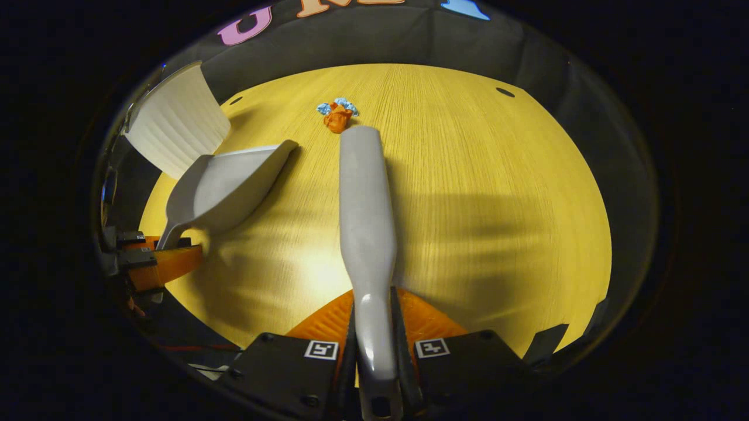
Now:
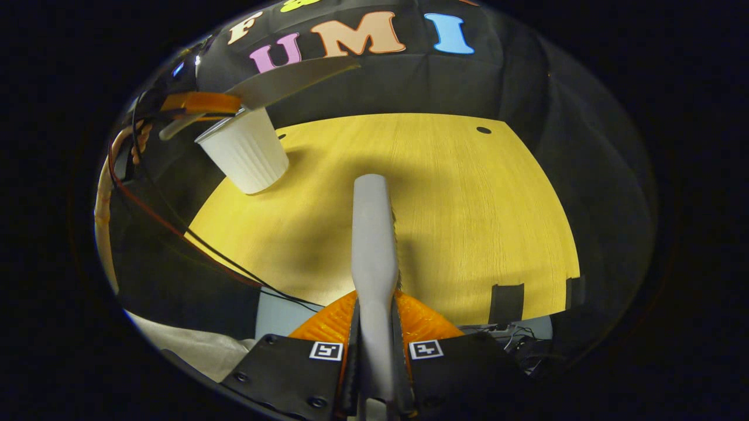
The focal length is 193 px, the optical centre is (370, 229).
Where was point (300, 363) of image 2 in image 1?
on the gripper
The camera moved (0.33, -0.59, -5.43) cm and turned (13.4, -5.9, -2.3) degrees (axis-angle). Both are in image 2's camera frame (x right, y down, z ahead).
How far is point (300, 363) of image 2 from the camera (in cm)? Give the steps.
Match in image 1: it moves with the camera, so can't triangulate
Depth ~ 5.5 cm
